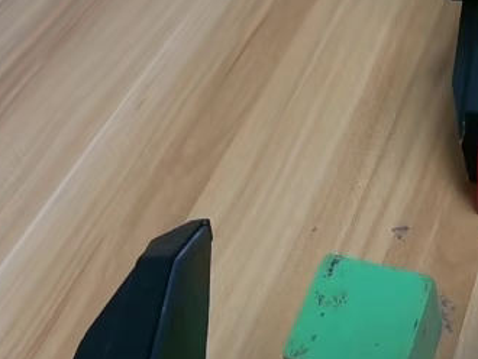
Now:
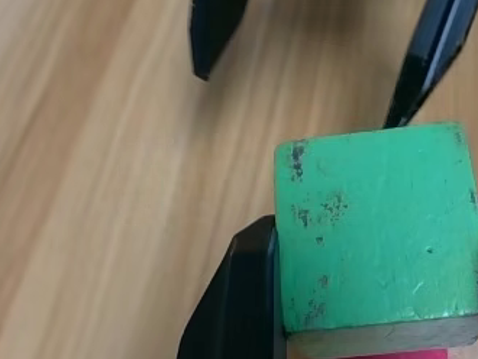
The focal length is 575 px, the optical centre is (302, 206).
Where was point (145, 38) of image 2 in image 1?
out of view
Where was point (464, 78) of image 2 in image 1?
out of view
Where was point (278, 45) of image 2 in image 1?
out of view
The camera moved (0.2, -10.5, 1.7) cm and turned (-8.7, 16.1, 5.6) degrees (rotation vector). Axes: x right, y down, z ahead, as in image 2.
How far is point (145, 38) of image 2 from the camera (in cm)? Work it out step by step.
Match in image 1: out of view, so can't triangulate
Depth by eye: about 31.4 cm
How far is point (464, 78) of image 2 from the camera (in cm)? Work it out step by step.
Match in image 1: out of view, so can't triangulate
Depth by eye: about 29.3 cm
